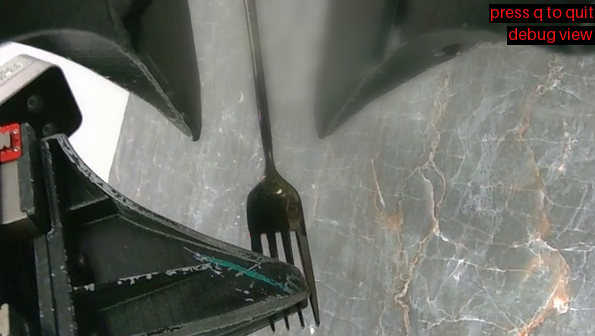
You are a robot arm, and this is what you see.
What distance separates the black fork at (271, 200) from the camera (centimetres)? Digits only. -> 17.0
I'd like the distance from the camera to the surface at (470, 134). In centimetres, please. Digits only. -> 23.4
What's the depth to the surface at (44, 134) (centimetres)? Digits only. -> 19.9
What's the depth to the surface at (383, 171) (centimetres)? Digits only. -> 27.4
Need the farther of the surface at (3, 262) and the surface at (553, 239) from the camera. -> surface at (553, 239)
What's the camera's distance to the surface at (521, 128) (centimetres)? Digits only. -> 21.6
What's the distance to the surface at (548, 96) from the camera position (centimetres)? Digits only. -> 20.9
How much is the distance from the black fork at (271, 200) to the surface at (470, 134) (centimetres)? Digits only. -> 12.6
